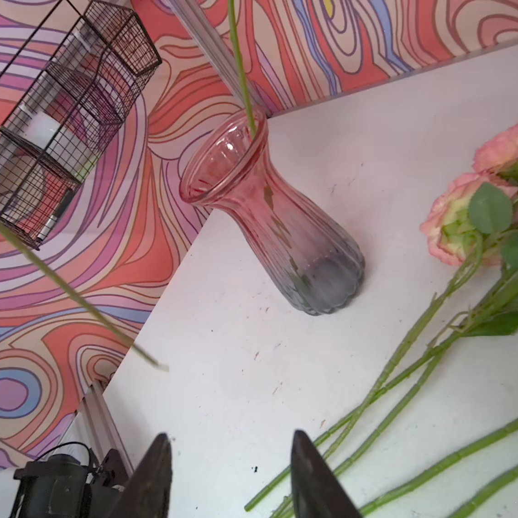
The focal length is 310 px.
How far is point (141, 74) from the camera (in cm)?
57.2
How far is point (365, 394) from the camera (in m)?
0.297
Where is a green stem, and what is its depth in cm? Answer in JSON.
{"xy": [463, 512], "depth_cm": 21.4}
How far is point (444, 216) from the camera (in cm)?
28.1
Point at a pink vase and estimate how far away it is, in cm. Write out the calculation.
Location: (311, 257)
Edge pixels: (207, 140), (359, 287)
Apparent span = sqrt((359 - 207)**2 + (287 - 140)**2) = 211 px
Actual span ~ 22.0 cm
Distance = focal length * actual span / apparent span = 310 * 22.0 / 211 = 32.3 cm
